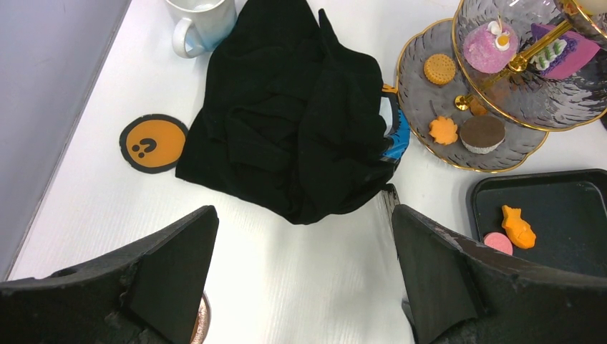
Would you say the gripper sits to the left of the white mug? -> no
As seen in the picture, which way should the gripper move horizontally to make room between itself and the black garment at (283, 148)? -> right
Should the white mug go down or up in the frame in order to reach the black garment at (283, 148)? -> down
